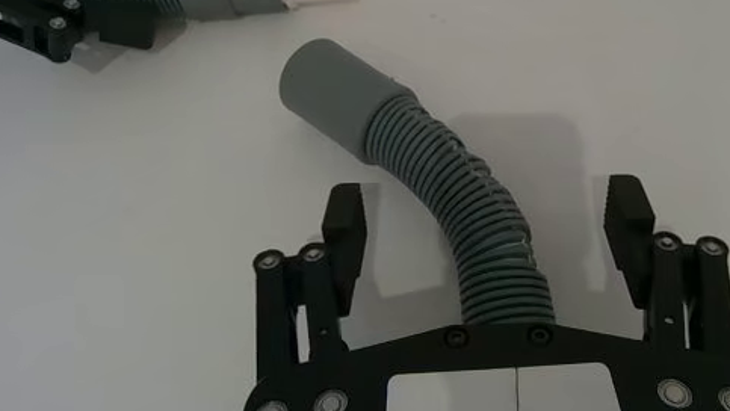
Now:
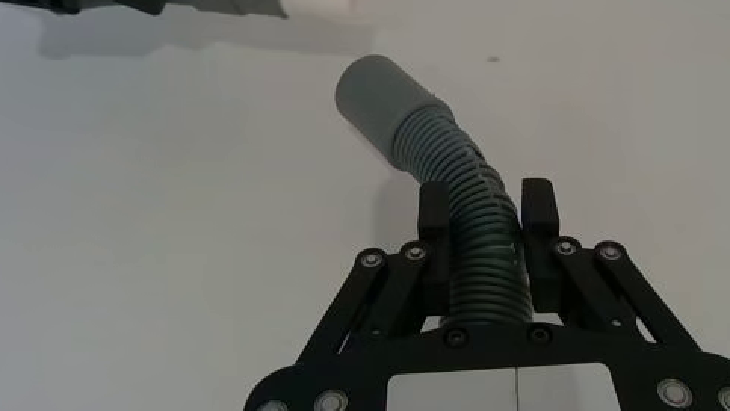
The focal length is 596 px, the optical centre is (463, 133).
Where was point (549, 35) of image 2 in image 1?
out of view
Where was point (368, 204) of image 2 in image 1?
hidden
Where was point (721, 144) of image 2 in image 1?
out of view
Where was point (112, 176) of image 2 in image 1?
[132, 115]
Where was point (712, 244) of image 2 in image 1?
out of view
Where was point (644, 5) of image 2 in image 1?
out of view
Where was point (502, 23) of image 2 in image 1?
out of view
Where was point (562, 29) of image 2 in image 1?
out of view
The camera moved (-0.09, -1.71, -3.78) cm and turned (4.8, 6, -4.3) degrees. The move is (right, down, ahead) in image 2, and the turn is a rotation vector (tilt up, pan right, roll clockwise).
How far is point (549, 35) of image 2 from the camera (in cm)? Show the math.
Same point in image 1: out of view, so can't triangulate
Estimated depth ~ 30.9 cm
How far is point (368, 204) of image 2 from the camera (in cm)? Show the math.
Same point in image 1: hidden, so can't triangulate
Estimated depth ~ 24.6 cm
